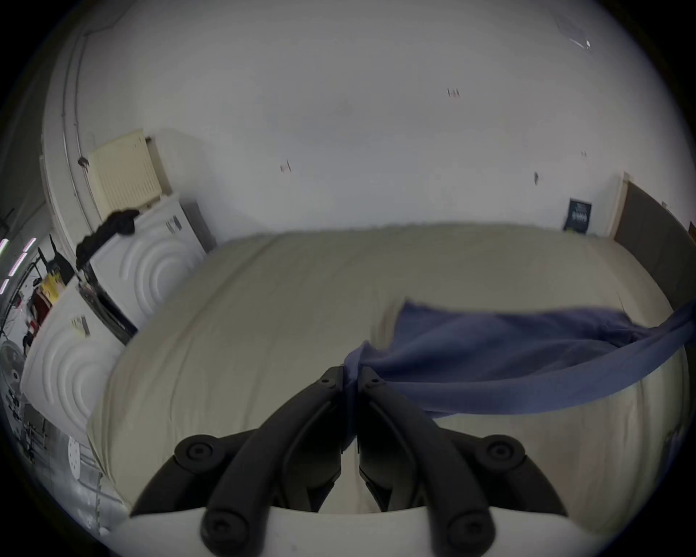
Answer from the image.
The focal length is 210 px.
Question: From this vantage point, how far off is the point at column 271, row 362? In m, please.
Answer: Close to 0.356 metres.

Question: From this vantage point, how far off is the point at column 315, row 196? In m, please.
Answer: Close to 0.788 metres.

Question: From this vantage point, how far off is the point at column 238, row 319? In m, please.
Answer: Close to 0.461 metres.

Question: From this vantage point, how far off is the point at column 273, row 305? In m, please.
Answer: Close to 0.482 metres.

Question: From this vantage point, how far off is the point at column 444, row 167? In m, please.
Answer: Close to 0.602 metres.

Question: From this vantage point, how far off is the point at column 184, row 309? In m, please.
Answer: Close to 0.533 metres.

